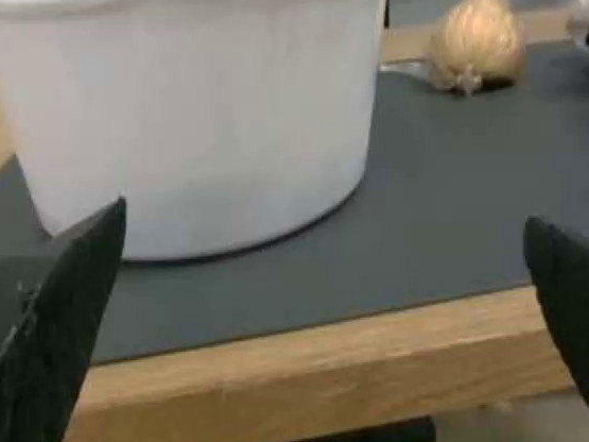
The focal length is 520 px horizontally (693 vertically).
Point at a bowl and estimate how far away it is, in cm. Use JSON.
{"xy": [182, 97], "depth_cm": 20.0}
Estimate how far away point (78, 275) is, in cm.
10.5
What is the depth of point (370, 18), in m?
0.237
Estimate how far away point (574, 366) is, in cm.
10.8
